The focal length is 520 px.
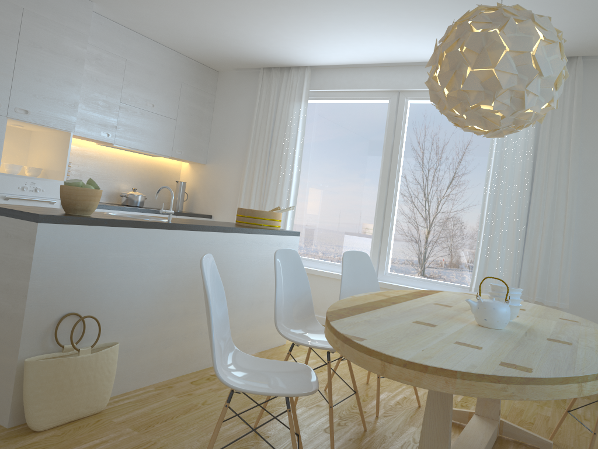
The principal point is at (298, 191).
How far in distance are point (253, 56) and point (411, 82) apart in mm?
1692

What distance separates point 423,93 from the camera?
5.11m

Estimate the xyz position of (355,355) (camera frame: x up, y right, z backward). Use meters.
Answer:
(-0.51, 0.18, -1.61)

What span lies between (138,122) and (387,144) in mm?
2568

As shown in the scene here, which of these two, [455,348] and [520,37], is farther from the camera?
[520,37]

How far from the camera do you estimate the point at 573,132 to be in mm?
4303

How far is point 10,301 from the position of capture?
2357 millimetres

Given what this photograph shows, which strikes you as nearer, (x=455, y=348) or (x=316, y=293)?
(x=455, y=348)

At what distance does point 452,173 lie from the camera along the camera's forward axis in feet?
16.2

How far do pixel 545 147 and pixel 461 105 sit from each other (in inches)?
95.8

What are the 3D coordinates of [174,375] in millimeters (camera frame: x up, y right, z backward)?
(-1133, -766, -3190)

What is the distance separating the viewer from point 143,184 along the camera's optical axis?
5976 millimetres

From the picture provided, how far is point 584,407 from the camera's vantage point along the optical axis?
12.0 feet

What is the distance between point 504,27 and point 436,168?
9.33 feet

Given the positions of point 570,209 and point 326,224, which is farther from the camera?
point 326,224

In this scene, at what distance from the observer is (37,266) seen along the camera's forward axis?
2.33 meters

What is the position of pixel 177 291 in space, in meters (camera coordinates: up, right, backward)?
(-0.61, -0.74, -3.14)

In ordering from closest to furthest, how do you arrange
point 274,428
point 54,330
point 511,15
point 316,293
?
point 511,15
point 54,330
point 274,428
point 316,293

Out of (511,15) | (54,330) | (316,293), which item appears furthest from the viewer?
(316,293)

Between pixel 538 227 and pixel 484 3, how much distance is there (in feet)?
6.34

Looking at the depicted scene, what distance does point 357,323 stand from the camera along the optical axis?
1916 mm

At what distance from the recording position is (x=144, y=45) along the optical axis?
17.4 ft

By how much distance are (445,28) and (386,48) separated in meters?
0.73
